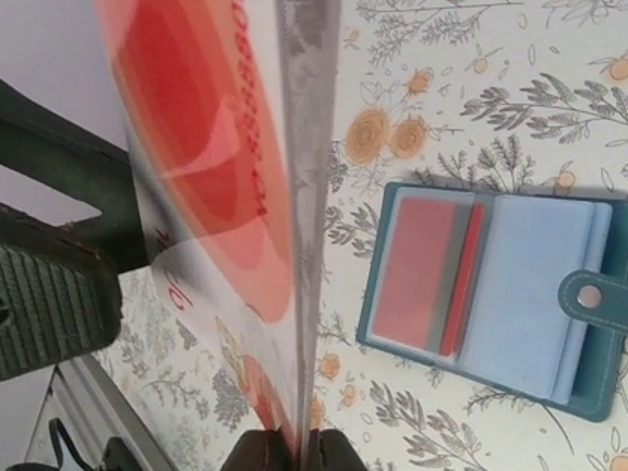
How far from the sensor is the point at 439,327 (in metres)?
0.363

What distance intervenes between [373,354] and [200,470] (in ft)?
0.701

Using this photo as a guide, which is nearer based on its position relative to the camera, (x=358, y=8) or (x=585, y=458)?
(x=585, y=458)

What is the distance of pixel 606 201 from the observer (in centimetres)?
31.3

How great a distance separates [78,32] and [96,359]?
1.217 feet

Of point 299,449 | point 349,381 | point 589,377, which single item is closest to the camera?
point 299,449

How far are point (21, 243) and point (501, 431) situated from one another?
30.0cm

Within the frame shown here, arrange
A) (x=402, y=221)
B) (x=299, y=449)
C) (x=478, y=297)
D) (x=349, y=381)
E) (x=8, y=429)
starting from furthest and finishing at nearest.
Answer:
(x=8, y=429) > (x=349, y=381) > (x=402, y=221) > (x=478, y=297) > (x=299, y=449)

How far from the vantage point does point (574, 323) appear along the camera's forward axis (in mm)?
302

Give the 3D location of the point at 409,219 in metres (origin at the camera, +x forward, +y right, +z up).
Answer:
(0.390, 0.057, 0.009)

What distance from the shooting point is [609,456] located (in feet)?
0.963

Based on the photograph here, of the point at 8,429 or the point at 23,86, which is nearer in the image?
the point at 23,86

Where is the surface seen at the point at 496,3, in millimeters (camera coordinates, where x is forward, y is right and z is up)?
(396, 111, 141)

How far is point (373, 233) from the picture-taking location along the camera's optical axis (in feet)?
1.431

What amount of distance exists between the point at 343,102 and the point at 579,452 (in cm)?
29.1

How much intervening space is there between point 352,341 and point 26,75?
49.1cm

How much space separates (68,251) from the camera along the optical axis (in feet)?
0.301

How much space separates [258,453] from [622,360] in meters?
0.263

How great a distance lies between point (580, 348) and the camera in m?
0.298

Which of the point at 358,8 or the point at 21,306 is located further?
the point at 358,8

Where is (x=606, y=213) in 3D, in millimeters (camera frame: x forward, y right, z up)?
(302, 135, 10)

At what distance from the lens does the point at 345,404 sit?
1.388 feet

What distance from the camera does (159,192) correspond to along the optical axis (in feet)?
0.336
